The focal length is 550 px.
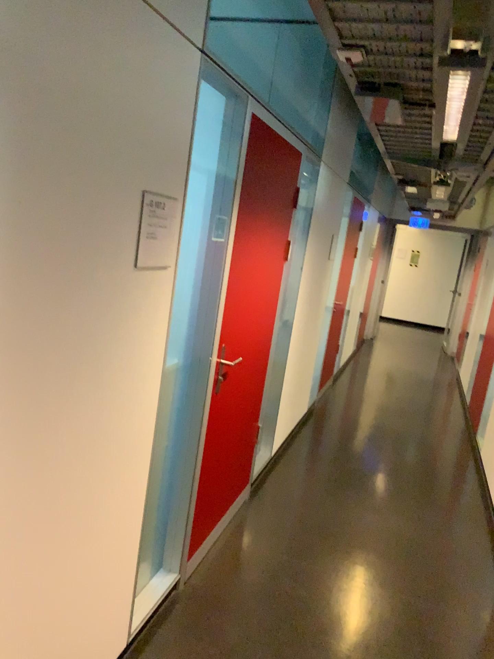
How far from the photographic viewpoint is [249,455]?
11.1 feet

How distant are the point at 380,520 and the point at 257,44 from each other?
124 inches

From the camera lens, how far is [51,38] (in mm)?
1064

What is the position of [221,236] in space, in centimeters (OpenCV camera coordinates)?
(-10, -35, 223)

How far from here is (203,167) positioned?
7.04 ft

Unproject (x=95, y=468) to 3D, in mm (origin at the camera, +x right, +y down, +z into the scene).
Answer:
(-430, 416, 1561)

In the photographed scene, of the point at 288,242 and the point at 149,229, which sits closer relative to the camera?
the point at 149,229

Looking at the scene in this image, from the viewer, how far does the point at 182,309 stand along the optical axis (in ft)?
7.39

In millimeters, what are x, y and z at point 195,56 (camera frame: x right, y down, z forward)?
(-152, -799, 1649)

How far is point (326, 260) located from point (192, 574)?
2.78 meters

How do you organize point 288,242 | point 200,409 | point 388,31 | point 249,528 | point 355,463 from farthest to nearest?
point 355,463 → point 288,242 → point 249,528 → point 200,409 → point 388,31

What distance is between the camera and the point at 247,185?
7.75ft

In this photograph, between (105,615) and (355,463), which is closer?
(105,615)

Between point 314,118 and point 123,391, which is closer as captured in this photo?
point 123,391

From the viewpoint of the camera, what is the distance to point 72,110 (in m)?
1.16

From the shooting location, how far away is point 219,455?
2740 millimetres

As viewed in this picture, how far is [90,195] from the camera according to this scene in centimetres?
129

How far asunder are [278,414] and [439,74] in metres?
2.54

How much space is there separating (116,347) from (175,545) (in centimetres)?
131

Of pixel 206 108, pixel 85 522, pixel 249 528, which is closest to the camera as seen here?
pixel 85 522

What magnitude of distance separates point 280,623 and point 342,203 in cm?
329

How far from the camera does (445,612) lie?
8.52 ft

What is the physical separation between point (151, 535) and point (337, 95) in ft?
10.2
